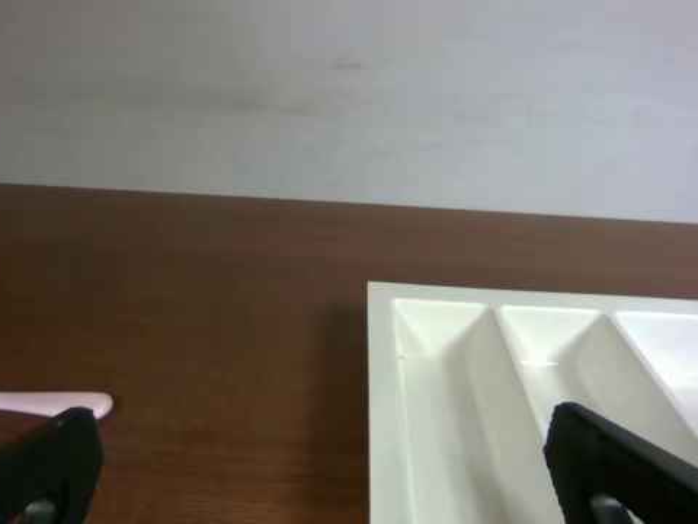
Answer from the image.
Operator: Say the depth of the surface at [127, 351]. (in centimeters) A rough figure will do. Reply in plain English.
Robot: Seen from the camera, the surface at [127, 351] lies at a depth of 35 cm.
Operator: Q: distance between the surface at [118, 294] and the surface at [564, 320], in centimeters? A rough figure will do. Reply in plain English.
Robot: The 3D distance between the surface at [118, 294] and the surface at [564, 320] comes to 37 cm.
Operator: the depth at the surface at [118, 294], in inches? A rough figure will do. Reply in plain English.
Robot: The surface at [118, 294] appears at a camera distance of 16 in.
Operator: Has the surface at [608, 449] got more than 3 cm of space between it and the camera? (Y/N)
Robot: Y
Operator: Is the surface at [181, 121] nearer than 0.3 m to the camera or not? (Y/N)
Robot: N
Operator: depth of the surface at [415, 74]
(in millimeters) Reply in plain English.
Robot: From where the picture was taken, the surface at [415, 74] is about 543 mm away.
